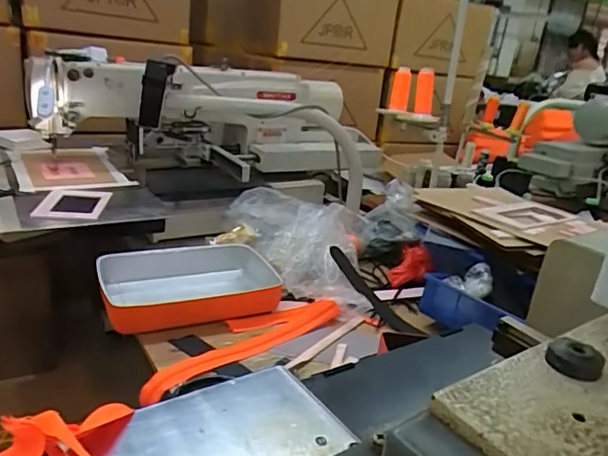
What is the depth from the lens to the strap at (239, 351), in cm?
74.4
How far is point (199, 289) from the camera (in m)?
0.82
